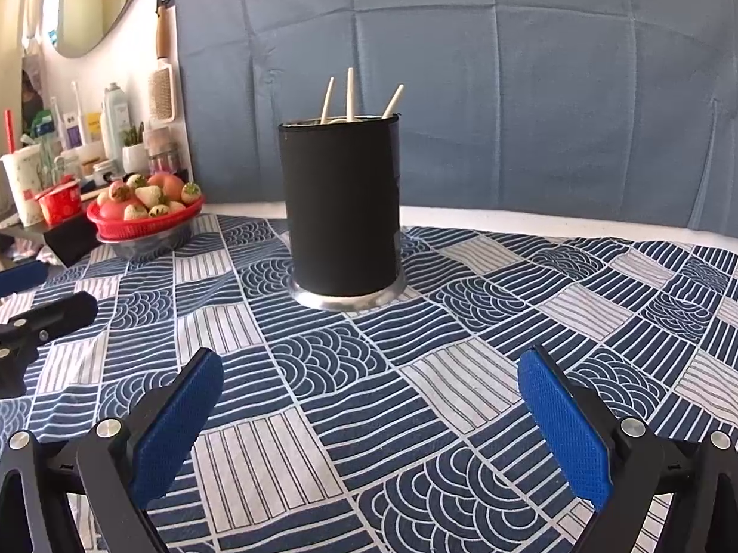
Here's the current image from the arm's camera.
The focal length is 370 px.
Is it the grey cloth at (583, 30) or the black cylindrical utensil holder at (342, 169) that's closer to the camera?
the black cylindrical utensil holder
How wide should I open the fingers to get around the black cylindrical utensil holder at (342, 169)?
~9.7 centimeters
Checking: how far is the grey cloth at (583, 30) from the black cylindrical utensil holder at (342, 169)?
~41.2 centimeters
